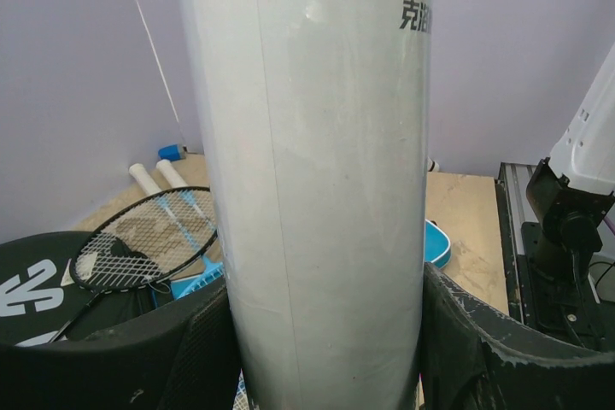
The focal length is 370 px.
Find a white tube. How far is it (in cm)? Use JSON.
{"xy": [309, 66], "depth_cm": 6.7}
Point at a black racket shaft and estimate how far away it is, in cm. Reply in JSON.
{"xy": [96, 298], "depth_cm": 44.1}
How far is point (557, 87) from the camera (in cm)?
62.4
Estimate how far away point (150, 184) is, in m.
0.680
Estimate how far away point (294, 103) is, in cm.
6.9
